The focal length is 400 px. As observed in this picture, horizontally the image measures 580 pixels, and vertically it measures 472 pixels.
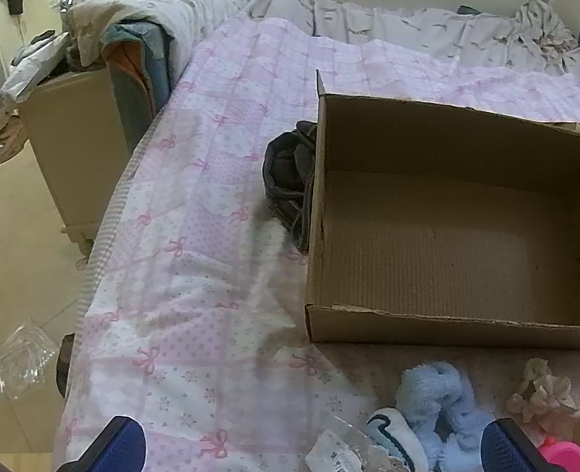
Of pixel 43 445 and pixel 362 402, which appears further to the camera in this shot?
pixel 43 445

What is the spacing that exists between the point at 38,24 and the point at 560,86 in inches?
113.66

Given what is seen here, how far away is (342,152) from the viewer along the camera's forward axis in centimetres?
38.0

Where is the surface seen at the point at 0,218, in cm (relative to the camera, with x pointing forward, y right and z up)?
(142.3, -126.2, 13.1)

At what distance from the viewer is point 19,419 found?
0.75 metres

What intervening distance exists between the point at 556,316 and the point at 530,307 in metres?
0.03

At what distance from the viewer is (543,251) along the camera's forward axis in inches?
13.79

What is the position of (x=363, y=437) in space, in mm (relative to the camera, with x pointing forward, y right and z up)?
(221, 45, -123)

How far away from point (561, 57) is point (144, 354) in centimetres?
162.6

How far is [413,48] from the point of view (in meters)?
0.99

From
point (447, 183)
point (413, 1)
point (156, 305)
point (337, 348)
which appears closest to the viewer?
point (337, 348)

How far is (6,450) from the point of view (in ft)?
2.25

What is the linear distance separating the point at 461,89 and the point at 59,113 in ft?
2.86

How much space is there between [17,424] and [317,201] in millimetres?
959

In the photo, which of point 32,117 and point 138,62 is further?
point 32,117

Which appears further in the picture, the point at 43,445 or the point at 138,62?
the point at 43,445

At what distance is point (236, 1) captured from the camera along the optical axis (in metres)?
1.01

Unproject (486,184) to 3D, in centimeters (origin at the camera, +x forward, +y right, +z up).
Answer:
(38.8, 20.6, 6.0)

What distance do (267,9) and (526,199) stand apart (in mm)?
898

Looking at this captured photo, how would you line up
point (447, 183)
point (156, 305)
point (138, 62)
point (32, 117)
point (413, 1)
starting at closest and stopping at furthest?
point (156, 305)
point (447, 183)
point (138, 62)
point (32, 117)
point (413, 1)

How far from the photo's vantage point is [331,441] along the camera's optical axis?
23.4cm

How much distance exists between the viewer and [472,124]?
31.8 cm

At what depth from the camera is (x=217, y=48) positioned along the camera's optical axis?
2.320 feet
